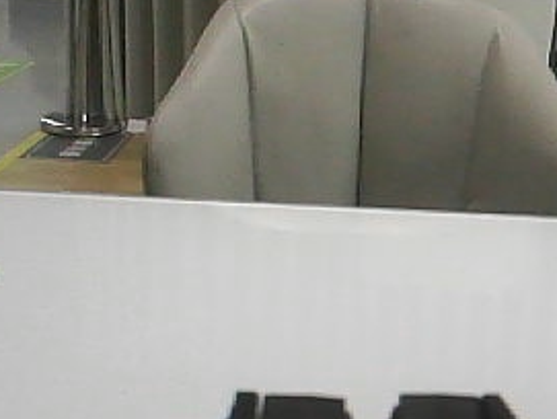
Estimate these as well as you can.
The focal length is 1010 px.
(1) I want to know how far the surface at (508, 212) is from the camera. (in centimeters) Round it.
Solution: Looking through the camera, the surface at (508, 212) is about 108cm away.
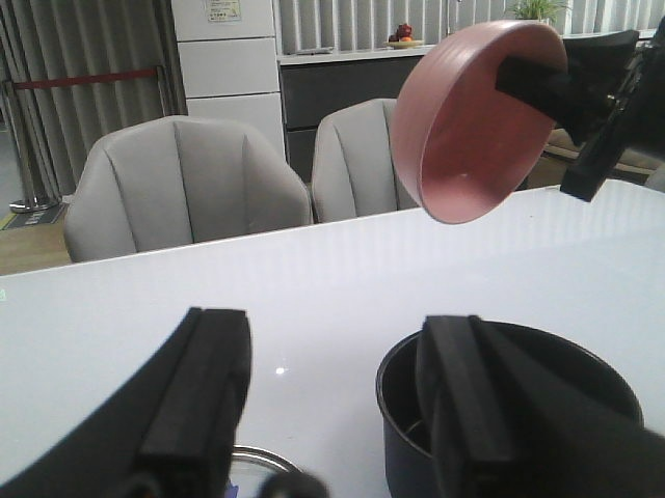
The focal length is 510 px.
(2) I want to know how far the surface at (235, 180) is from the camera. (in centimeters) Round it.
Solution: Looking through the camera, the surface at (235, 180) is about 112cm away.
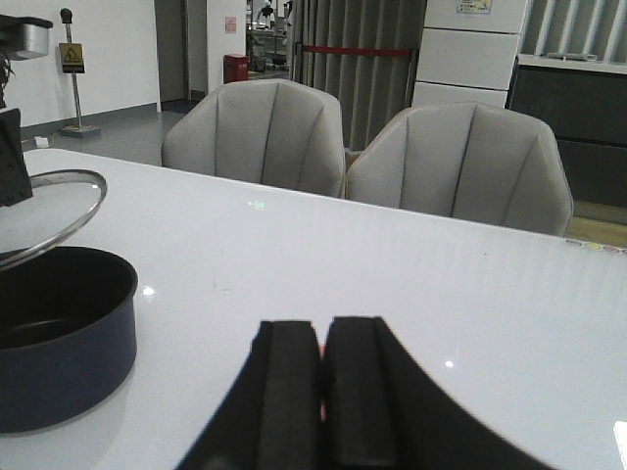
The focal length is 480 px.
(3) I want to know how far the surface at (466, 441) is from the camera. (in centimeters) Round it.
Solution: Looking through the camera, the surface at (466, 441) is about 7cm away.
